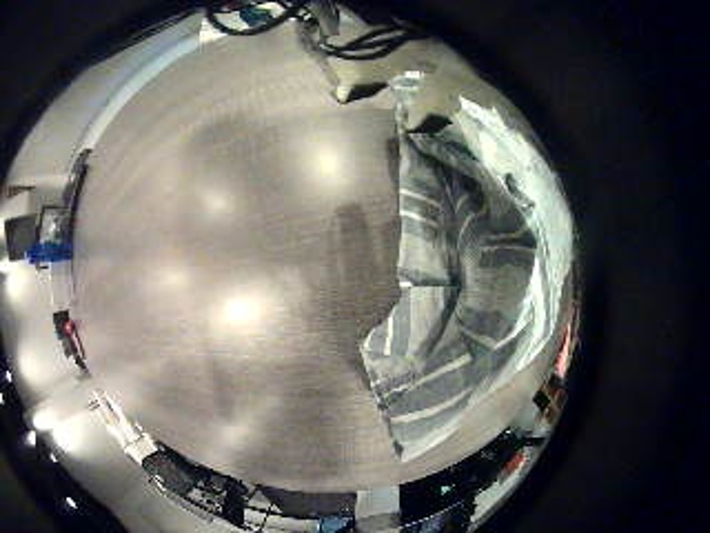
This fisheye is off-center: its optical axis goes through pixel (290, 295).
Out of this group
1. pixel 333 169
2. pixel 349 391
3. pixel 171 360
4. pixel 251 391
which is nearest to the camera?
pixel 333 169

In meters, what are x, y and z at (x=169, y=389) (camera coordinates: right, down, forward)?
(-0.163, 0.129, 0.176)

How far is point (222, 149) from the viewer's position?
10.9cm

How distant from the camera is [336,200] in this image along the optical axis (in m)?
0.098

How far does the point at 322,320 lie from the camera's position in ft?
0.370

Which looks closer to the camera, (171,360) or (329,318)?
(329,318)

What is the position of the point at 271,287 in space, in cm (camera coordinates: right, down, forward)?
(-1.2, -0.6, 11.8)

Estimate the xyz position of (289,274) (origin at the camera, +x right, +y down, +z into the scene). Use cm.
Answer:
(0.0, -1.5, 11.3)

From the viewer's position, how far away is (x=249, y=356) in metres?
0.132

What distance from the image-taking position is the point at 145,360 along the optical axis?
0.596 feet

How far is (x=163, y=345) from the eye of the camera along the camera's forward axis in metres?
0.161

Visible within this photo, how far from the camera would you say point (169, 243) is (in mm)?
136

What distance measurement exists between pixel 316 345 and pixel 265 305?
0.047 metres

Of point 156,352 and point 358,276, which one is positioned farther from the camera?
point 156,352

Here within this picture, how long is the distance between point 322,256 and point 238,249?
62 mm

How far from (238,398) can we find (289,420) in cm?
5.4

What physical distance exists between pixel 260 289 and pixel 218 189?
91 mm

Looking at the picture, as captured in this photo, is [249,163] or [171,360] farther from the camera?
[171,360]

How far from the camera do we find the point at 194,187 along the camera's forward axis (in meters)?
0.121

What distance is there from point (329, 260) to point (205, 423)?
244mm

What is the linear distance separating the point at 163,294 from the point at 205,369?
0.089m

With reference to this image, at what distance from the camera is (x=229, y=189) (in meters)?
0.114

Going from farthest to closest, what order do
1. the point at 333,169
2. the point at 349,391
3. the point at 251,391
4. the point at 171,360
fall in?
the point at 171,360 → the point at 251,391 → the point at 349,391 → the point at 333,169
